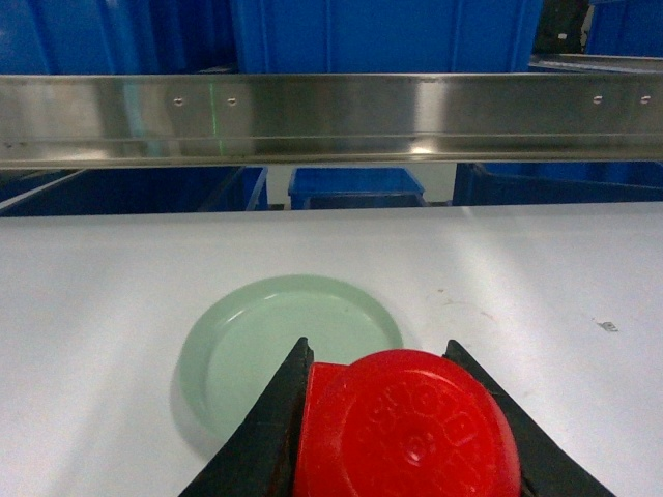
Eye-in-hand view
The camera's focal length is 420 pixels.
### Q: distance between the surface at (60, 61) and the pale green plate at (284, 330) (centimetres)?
35.5 cm

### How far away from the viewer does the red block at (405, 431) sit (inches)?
2.5 in

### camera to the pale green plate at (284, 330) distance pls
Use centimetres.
37.3 cm

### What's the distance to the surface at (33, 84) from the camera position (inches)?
16.4 in

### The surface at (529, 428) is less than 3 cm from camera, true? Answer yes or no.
no

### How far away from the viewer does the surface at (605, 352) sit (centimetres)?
36.7 cm

